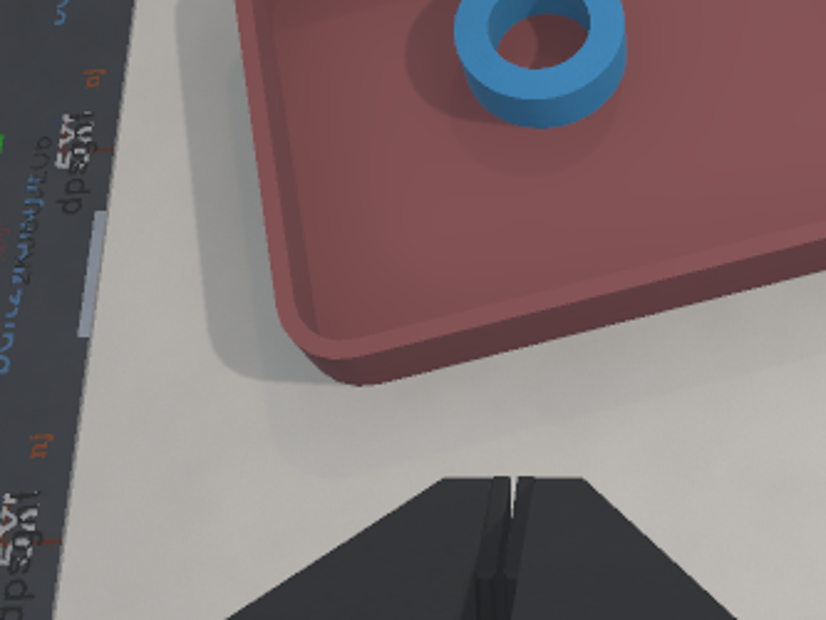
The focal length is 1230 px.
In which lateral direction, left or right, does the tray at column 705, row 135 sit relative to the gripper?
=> Right.
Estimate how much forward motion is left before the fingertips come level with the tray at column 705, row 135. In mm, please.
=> 246 mm.
